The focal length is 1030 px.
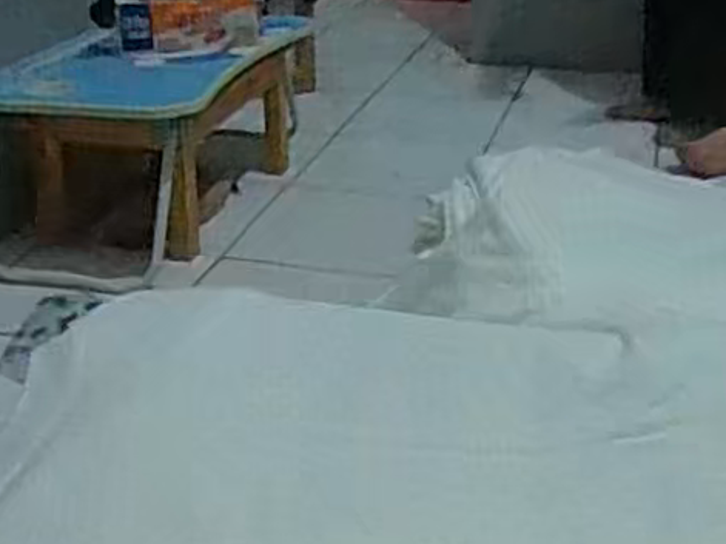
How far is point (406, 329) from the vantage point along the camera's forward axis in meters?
0.594

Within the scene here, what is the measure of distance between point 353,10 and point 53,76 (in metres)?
1.470

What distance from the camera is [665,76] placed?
215.4cm

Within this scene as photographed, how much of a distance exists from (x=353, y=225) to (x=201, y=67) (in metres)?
0.370

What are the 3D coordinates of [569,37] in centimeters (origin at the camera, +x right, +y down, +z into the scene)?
(46.8, -53.9, 240.3)

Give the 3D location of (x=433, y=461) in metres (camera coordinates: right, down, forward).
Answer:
(0.034, 0.093, 0.515)

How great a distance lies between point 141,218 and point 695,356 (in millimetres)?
1113

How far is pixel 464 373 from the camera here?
0.566m

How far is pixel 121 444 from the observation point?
1.654 ft

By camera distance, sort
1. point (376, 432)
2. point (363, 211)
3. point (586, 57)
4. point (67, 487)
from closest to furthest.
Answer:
1. point (67, 487)
2. point (376, 432)
3. point (363, 211)
4. point (586, 57)

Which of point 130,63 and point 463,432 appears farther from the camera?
point 130,63

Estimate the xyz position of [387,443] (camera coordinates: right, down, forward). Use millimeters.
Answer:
(11, 86, 526)

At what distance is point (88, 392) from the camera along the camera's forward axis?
20.88 inches

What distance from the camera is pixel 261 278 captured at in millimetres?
1557

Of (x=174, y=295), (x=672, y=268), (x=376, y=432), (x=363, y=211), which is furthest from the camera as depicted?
(x=363, y=211)

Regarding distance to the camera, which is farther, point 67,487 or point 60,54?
point 60,54

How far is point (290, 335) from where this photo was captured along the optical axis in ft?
1.913

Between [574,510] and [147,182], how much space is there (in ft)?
3.788

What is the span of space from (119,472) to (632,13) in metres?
1.962

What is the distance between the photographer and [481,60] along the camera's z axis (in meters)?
2.633

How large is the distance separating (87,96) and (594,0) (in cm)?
125.4

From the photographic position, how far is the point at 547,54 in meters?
2.486

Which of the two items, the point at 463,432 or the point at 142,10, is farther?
the point at 142,10
